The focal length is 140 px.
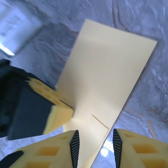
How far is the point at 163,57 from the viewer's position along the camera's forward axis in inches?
4.86

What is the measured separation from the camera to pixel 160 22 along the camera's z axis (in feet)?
0.415

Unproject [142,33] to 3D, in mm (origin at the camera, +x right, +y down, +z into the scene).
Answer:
(60, -52, 135)

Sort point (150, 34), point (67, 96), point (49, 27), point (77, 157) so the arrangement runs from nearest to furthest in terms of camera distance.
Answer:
point (77, 157), point (150, 34), point (67, 96), point (49, 27)

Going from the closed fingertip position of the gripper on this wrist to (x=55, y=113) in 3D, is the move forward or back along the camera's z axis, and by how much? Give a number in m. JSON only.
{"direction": "forward", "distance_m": 0.052}

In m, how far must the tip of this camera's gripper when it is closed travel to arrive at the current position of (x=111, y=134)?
0.063

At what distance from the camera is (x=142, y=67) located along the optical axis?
13.3 centimetres

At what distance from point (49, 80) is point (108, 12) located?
120 mm

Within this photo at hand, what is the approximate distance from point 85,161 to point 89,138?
29mm

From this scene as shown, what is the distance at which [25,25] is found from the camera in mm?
118

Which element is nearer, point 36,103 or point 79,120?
point 36,103

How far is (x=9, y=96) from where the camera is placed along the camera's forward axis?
0.132 m

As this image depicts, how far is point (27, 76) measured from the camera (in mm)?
157

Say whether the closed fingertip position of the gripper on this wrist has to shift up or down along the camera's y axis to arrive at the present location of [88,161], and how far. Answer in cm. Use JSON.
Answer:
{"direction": "down", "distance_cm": 5.7}

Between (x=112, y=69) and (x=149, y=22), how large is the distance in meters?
0.059

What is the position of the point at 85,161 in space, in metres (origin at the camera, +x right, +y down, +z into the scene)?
(0.002, 0.094, 0.164)

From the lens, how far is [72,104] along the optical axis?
179 mm

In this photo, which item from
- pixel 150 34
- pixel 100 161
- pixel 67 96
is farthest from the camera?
pixel 67 96

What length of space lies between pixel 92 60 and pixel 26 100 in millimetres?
84

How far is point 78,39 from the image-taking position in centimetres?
17.8

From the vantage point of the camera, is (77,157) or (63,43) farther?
(63,43)

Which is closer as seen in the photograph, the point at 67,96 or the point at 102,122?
the point at 102,122

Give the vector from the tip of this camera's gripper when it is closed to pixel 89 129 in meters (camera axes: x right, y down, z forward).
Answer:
(-0.002, 0.019, 0.070)

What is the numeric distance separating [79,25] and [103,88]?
0.294 ft

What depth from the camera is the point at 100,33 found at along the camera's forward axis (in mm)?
161

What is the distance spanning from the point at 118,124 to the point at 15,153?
106mm

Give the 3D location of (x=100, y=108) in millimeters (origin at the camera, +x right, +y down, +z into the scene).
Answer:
(19, 28, 157)
